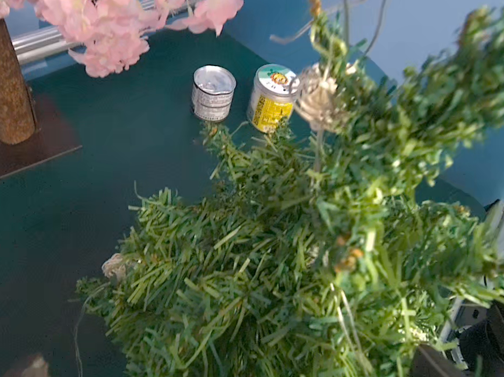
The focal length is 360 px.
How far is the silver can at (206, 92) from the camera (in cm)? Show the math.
True size: about 7.1 cm
Endpoints: (191, 91), (232, 95)
Size in pixels = sqrt((232 - 191)^2 + (95 - 91)^2) = 41 px
Depth = focal length * true size / size in pixels = 360 * 7.1 / 41 = 62.3 cm
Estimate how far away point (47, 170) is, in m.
0.512
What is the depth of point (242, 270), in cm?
17.6
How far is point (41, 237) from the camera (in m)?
0.453
